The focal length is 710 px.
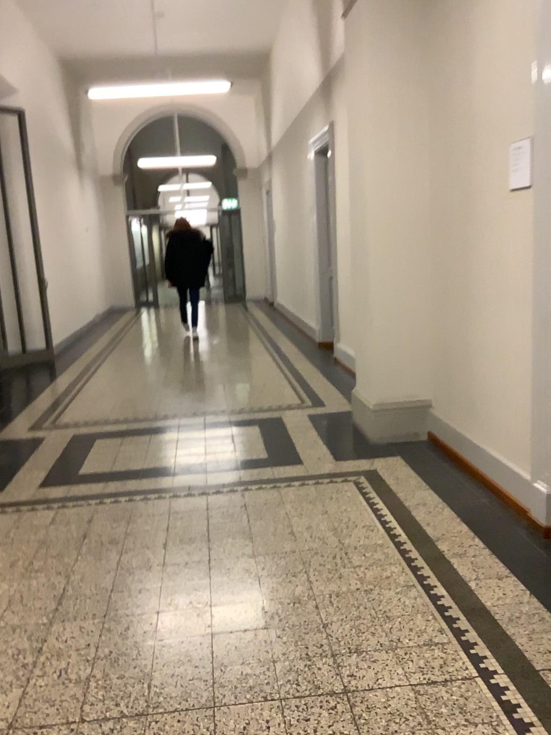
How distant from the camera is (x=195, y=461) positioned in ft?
14.4

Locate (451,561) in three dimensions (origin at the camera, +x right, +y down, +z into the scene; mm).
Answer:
(729, 804, 2947)

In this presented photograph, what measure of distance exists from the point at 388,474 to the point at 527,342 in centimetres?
127

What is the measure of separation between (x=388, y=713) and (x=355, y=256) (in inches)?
128

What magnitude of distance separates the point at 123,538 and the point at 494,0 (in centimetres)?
311

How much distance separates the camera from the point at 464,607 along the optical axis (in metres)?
2.58

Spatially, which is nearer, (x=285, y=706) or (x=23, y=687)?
(x=285, y=706)

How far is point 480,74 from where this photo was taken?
11.6 feet

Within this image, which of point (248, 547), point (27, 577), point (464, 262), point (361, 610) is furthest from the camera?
point (464, 262)

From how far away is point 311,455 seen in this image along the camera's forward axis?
4.30 metres

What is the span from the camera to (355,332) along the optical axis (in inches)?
188

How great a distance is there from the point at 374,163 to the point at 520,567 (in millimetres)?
2686

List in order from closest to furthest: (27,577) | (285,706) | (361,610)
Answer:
(285,706), (361,610), (27,577)

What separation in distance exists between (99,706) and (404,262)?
3.19 meters

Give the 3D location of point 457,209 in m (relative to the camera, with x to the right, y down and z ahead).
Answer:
(1.05, -0.91, 4.08)

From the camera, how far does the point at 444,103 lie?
413 centimetres

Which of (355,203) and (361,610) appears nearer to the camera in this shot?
(361,610)

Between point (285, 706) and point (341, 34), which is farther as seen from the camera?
point (341, 34)

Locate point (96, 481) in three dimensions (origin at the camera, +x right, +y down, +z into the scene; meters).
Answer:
(-1.06, 0.68, 4.16)

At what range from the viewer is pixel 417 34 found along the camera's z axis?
4179 mm

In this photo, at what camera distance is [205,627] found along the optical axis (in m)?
2.57

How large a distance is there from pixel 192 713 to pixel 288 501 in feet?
5.76

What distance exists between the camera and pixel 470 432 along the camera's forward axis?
13.3ft
